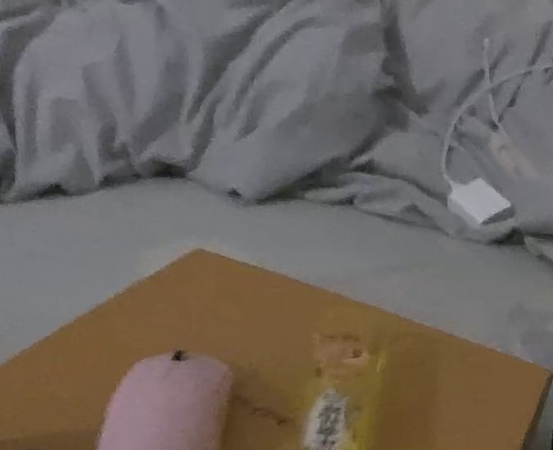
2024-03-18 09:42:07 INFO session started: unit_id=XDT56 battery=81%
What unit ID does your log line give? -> XDT56
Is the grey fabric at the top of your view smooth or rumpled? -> Rumpled
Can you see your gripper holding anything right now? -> No, nothing visibly held
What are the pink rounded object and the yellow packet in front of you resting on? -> A flat brown, cardboard-like surface
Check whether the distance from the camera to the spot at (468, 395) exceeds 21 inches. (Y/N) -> N.
